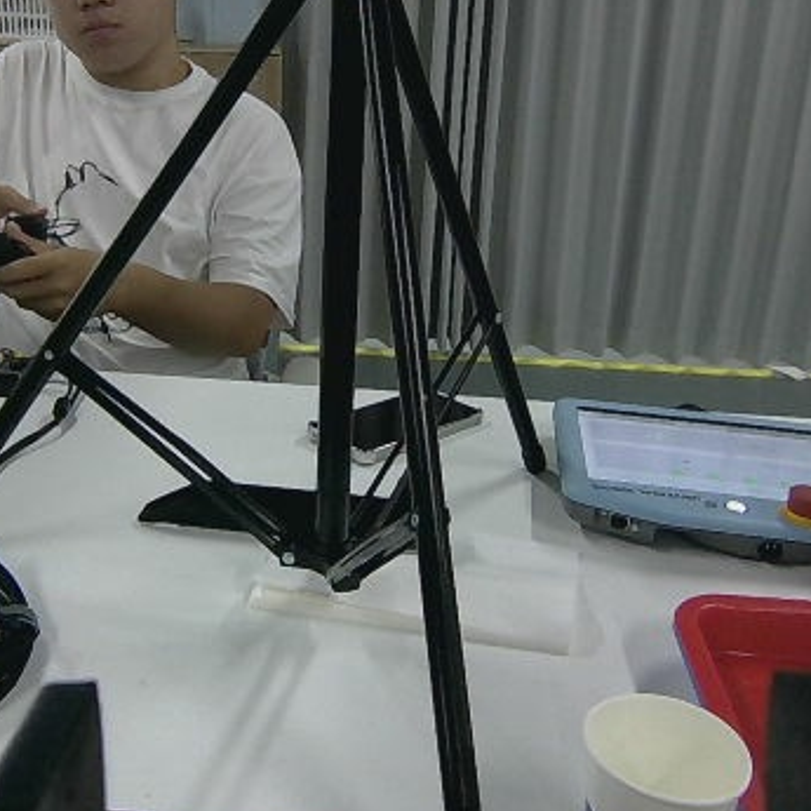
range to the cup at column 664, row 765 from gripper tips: 37 centimeters
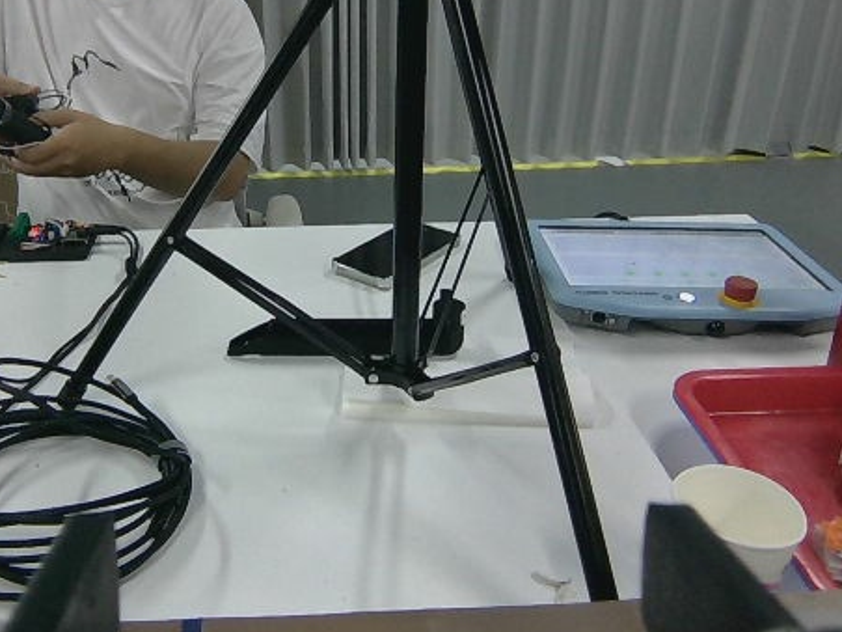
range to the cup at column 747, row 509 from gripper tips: 44 centimeters
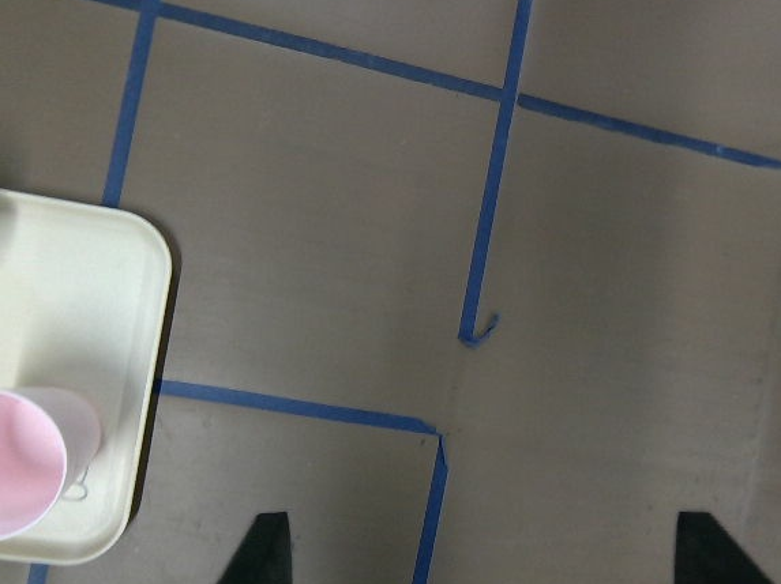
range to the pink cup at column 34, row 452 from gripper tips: 35 centimeters
